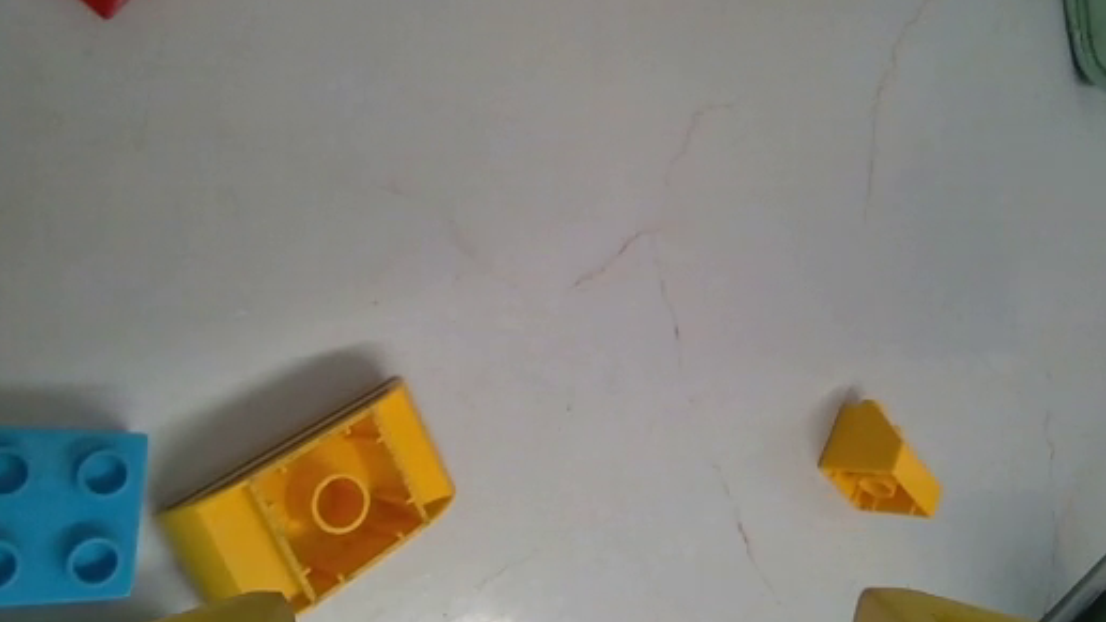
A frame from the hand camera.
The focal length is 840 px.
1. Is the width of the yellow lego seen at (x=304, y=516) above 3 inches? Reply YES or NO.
NO.
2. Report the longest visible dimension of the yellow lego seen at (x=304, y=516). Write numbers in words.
Two inches.
